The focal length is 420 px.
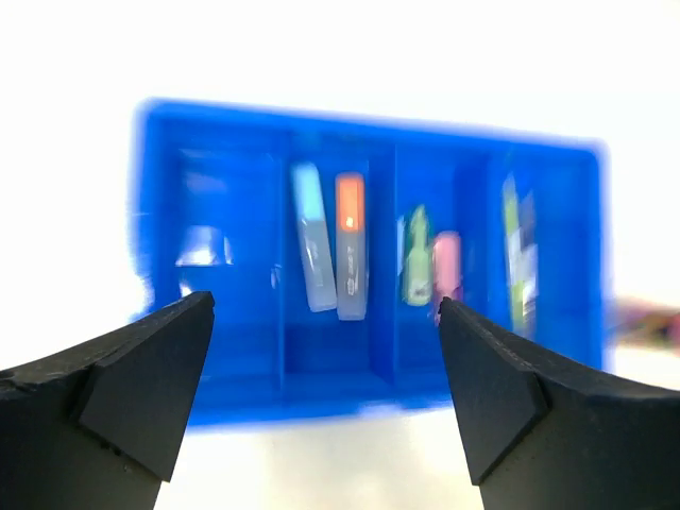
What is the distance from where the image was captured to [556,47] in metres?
0.418

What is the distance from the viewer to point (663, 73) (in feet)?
1.492

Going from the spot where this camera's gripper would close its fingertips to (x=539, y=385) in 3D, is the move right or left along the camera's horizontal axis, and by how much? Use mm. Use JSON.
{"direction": "right", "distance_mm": 42}

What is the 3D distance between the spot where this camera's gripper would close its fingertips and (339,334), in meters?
0.206

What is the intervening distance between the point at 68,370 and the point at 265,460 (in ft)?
0.969

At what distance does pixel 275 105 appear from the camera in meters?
0.343

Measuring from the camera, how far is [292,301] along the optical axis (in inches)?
13.41

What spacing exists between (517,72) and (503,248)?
176mm

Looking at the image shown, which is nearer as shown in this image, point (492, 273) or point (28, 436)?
point (28, 436)

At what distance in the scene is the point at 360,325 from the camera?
0.354 meters

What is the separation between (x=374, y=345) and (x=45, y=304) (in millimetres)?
248

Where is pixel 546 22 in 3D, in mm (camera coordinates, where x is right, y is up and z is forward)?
(208, 238, 416)

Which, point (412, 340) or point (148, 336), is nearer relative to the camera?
point (148, 336)

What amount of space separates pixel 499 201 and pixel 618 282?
0.182 m

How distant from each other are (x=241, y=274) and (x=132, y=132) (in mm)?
136

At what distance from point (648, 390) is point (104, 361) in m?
0.101

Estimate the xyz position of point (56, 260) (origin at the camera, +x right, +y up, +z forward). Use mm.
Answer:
(-206, -1, 300)

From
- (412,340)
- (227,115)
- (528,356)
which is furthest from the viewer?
(412,340)

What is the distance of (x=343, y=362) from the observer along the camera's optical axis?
0.350 m

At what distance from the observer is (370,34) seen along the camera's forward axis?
0.366m

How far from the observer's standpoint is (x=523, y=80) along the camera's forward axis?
1.334ft

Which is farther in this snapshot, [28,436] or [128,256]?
[128,256]

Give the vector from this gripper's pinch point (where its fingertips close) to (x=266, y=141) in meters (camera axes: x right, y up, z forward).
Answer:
(-0.046, 0.099, 0.145)

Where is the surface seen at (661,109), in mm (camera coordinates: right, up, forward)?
(353, 164, 454)

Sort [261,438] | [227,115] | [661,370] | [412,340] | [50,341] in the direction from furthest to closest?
[661,370] → [412,340] → [261,438] → [50,341] → [227,115]

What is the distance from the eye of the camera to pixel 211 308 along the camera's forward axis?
154 mm

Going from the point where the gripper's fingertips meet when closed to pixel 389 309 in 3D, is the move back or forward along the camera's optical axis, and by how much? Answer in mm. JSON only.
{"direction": "forward", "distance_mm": 172}
